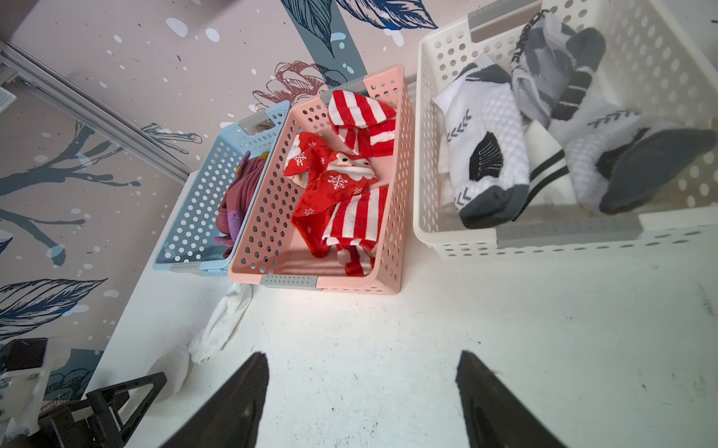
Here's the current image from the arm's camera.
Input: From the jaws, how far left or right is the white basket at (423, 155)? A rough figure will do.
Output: From here, 0.07 meters right.
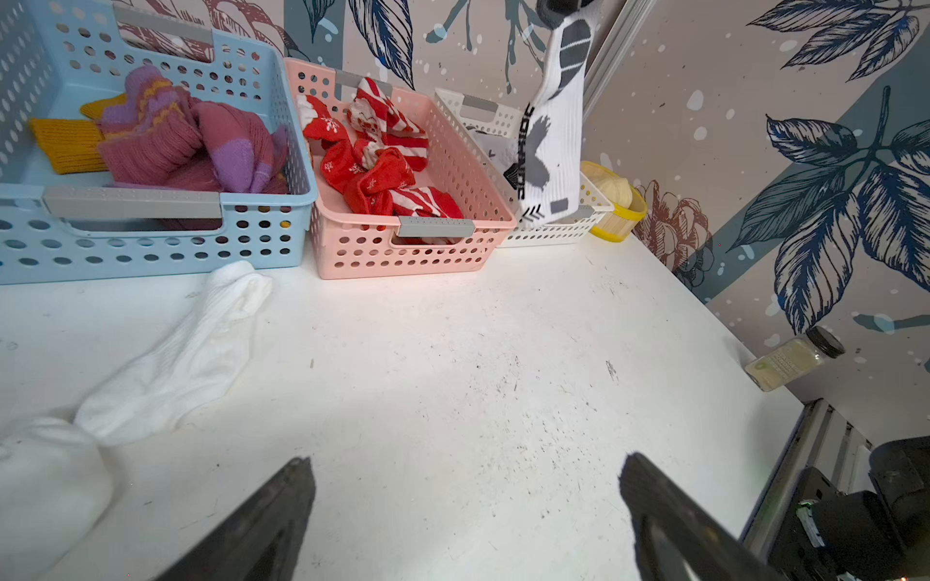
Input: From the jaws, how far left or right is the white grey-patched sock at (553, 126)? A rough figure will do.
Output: From here, 0.10 meters right.
